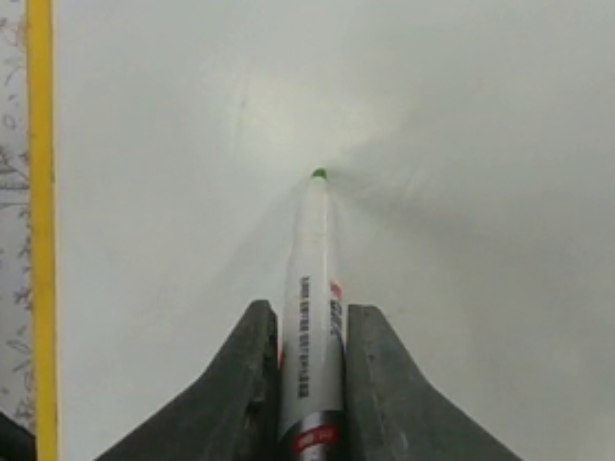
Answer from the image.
**What's the straight distance from the thin marker at [314, 279] over to the point at [139, 387]?
1. 15.6 cm
2. 11.1 cm**
2. 11.1 cm

**What's the distance from my viewpoint to the thin marker at [314, 279]?
1. 22.3 cm
2. 13.8 cm
3. 35.9 cm**
2. 13.8 cm

**Estimate the distance that separates the point at [563, 327] and the point at [499, 106].
1. 3.1 cm
2. 1.2 cm
3. 4.9 cm
4. 1.9 cm**
3. 4.9 cm

**What distance is the point at [563, 327] from the camera at?
1. 19.8 cm
2. 11.7 cm**
1. 19.8 cm

**Estimate depth: the point at [605, 292].
1. 19.3 cm
2. 13.6 cm**
1. 19.3 cm

